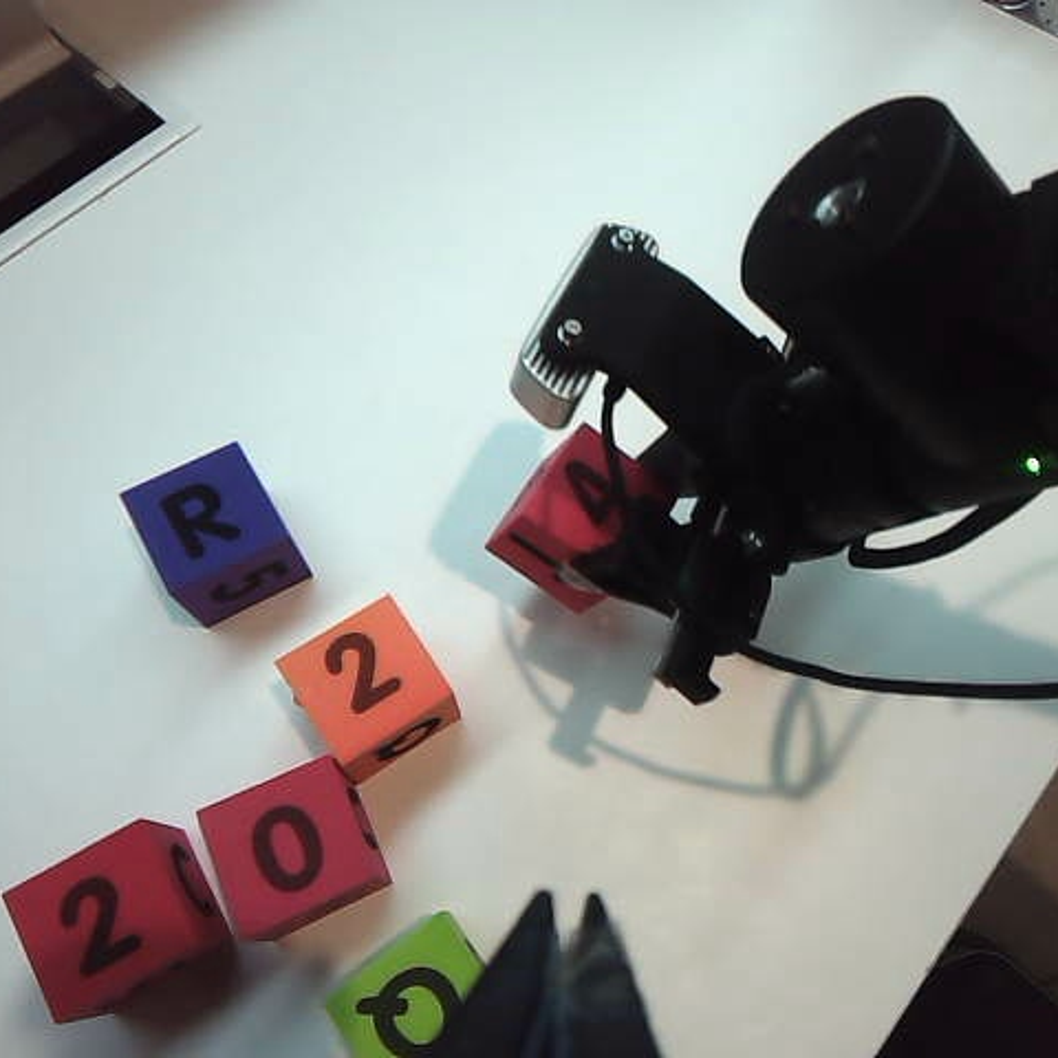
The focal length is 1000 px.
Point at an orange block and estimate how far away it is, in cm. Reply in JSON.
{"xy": [366, 682], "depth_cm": 39.5}
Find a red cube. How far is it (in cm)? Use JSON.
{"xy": [122, 913], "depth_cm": 35.6}
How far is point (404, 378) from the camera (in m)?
0.503
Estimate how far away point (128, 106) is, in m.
0.540
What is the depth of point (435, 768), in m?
0.436
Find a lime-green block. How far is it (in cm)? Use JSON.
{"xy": [391, 1008], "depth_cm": 35.6}
